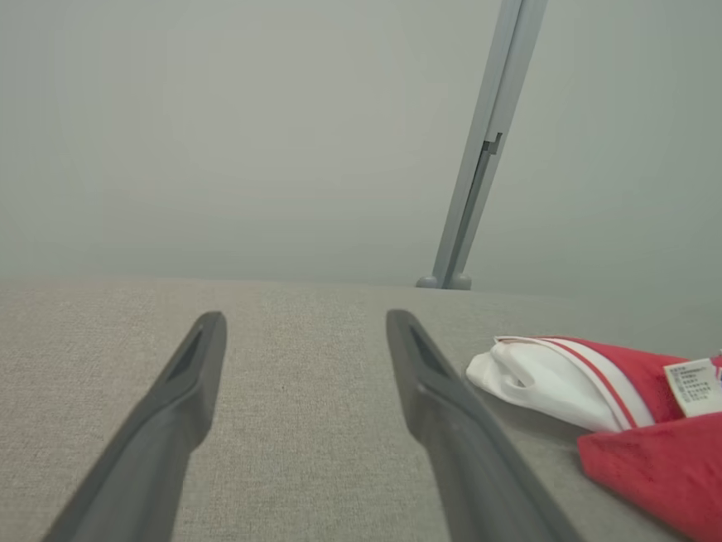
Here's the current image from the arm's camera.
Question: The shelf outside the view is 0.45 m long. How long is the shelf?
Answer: The shelf is 0.45 m long.

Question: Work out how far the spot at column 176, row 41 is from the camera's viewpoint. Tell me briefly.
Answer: Maybe 22.0 inches.

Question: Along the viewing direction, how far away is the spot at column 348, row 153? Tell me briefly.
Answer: Close to 26.5 inches.

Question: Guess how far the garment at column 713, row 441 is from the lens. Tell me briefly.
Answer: Estimated at 9.1 inches.

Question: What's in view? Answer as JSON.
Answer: ["gripper fingers", "red and white fabric item", "white tag", "grey-beige surface", "pale panel", "metal frame strip"]

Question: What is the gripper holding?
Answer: Nothing, it's empty.

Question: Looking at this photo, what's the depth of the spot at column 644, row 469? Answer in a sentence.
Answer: The camera is 9.2 inches from the spot at column 644, row 469.

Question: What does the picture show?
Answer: A gripper's two grey fingers reach over a light grey-beige surface, with a red and white piece of fabric lying at the right and a pale panel with a metal frame behind.

